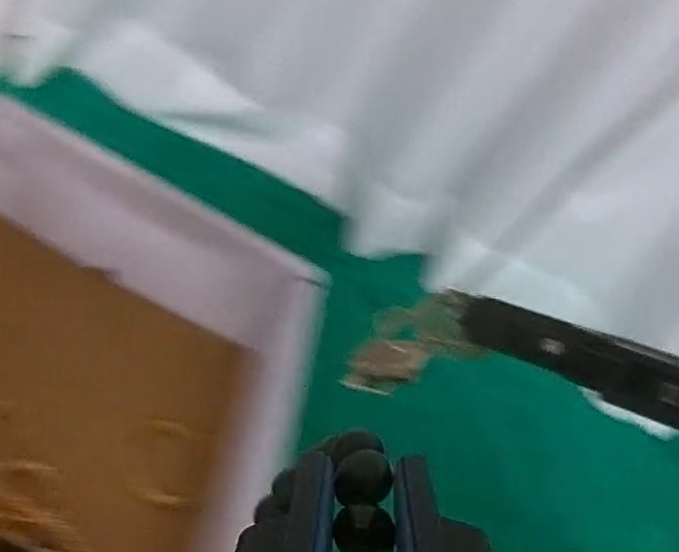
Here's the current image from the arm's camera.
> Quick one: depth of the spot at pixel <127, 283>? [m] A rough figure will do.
Around 0.51 meters
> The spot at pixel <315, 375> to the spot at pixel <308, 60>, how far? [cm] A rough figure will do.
Around 35 centimeters
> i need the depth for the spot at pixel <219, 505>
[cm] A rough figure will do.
Around 38 centimeters
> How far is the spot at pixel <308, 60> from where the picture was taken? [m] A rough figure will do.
Around 0.66 meters
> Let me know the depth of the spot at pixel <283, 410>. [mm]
Around 391 millimeters
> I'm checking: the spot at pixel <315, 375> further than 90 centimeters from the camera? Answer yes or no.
No
